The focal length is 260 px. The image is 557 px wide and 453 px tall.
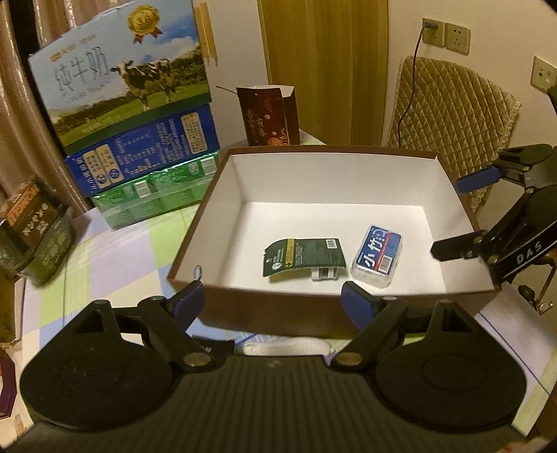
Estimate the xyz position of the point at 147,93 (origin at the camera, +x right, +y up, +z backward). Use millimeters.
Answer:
(-195, 200, -329)

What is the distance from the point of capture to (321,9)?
0.43m

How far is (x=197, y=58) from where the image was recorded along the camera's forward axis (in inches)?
12.69

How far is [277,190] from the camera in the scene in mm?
415

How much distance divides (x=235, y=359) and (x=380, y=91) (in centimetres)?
87.3

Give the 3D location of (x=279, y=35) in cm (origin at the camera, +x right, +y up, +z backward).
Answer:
(1.1, 41.1, -46.2)

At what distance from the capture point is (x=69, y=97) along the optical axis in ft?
0.87

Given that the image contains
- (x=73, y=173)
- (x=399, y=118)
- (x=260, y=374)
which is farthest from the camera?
(x=399, y=118)

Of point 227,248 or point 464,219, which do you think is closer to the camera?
point 464,219

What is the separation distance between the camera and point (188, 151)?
1.404 feet

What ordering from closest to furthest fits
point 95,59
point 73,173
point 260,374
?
point 260,374
point 95,59
point 73,173

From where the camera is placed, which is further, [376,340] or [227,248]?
[227,248]

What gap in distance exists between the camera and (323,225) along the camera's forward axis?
1.323 ft

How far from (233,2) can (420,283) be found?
0.66 m

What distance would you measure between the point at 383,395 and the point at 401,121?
0.90 metres

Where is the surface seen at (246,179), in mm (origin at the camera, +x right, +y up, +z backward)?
(-44, 69, -403)

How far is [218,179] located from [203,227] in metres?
0.08

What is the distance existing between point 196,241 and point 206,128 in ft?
0.73

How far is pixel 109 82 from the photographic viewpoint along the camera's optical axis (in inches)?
11.34

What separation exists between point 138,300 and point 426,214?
48.5 centimetres

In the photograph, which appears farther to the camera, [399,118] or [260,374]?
[399,118]

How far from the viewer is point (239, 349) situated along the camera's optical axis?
0.29 metres

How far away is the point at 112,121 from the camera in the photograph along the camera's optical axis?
13.15 inches
